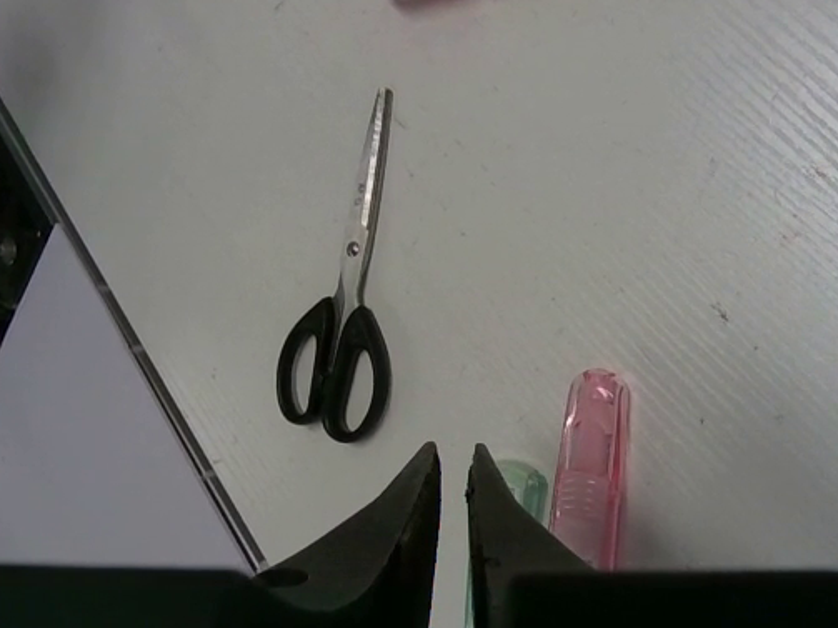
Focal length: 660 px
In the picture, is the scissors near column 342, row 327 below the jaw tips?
No
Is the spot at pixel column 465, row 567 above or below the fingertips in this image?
Below
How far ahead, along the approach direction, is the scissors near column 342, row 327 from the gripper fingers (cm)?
12.8
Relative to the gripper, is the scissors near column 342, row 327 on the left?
Yes
